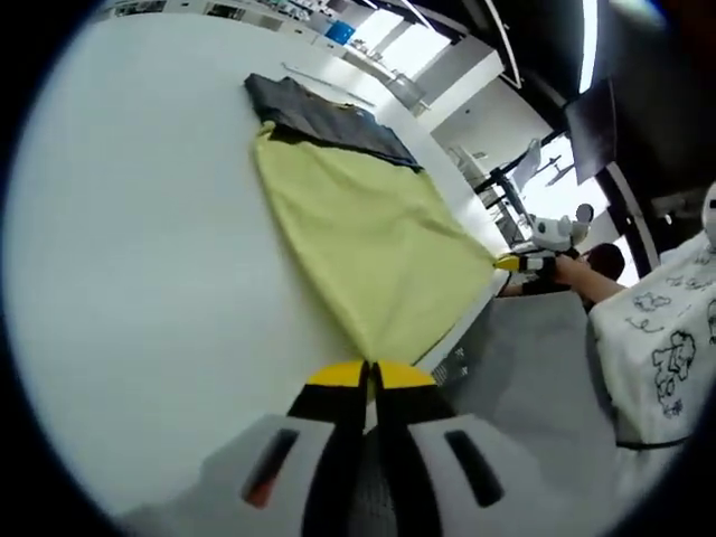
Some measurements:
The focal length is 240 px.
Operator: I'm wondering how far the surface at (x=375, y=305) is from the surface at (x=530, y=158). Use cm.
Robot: about 112.2cm
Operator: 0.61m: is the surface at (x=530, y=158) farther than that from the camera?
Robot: yes
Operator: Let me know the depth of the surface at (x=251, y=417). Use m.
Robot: about 0.088m
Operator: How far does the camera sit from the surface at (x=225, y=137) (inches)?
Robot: about 6.5in
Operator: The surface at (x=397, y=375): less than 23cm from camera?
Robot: yes
